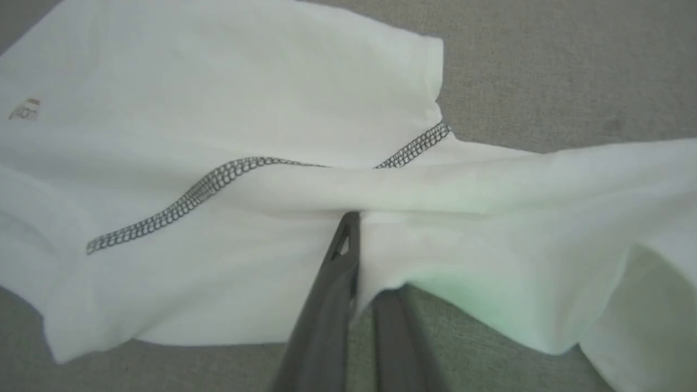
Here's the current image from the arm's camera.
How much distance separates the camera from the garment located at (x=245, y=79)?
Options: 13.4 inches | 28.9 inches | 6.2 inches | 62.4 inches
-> 6.2 inches
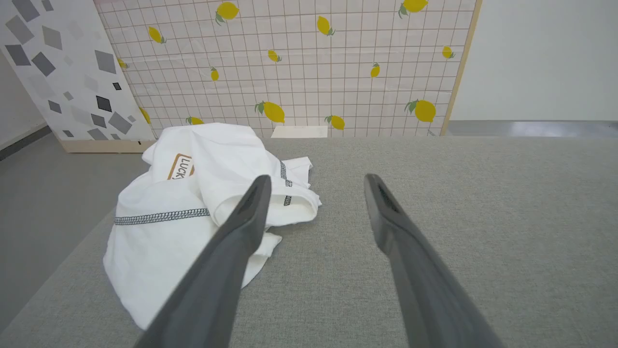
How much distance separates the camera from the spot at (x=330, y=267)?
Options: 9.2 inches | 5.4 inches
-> 9.2 inches
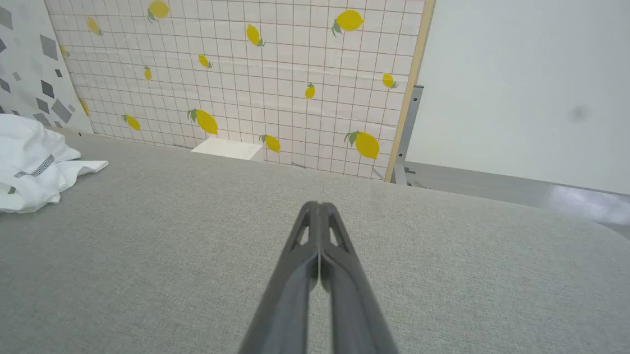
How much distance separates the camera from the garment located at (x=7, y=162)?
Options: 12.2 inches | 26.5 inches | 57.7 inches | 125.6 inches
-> 12.2 inches
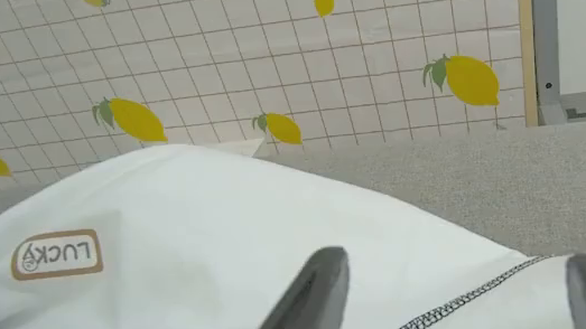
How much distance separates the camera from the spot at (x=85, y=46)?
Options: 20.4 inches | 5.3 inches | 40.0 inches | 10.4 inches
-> 40.0 inches
